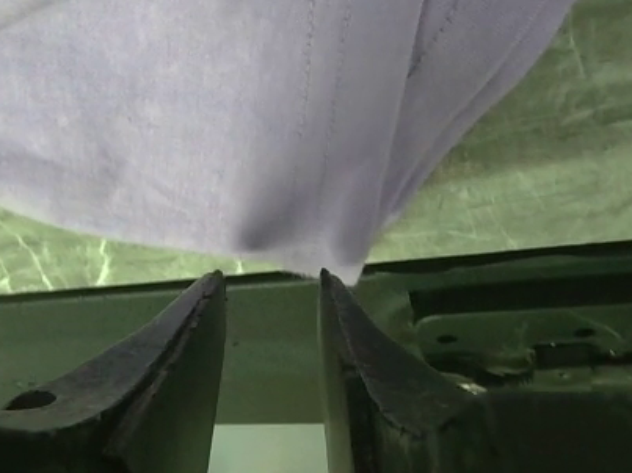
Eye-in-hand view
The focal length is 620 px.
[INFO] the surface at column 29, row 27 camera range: 11.6 centimetres
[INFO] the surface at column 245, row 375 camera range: 25.8 centimetres
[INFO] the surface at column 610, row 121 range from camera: 13.4 centimetres
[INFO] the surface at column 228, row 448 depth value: 34.1 centimetres
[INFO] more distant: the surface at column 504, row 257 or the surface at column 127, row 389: the surface at column 504, row 257
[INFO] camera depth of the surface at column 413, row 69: 12.1 centimetres
